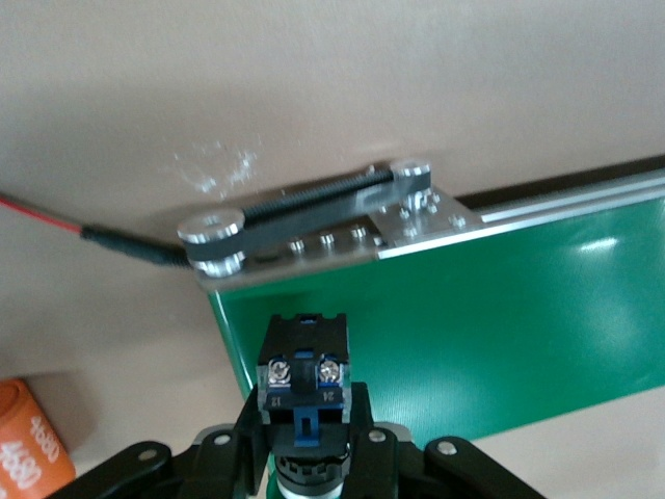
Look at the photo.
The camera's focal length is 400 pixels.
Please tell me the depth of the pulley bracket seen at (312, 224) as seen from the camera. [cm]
18.1 cm.
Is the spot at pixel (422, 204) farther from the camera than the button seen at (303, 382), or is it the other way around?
It would be the spot at pixel (422, 204).
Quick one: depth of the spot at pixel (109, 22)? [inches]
Maybe 7.1 in.
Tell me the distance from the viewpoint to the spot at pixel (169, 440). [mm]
Close to 299 mm.
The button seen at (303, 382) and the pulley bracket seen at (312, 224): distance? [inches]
About 2.9 in apart.
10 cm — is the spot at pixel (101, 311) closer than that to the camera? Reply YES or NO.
NO
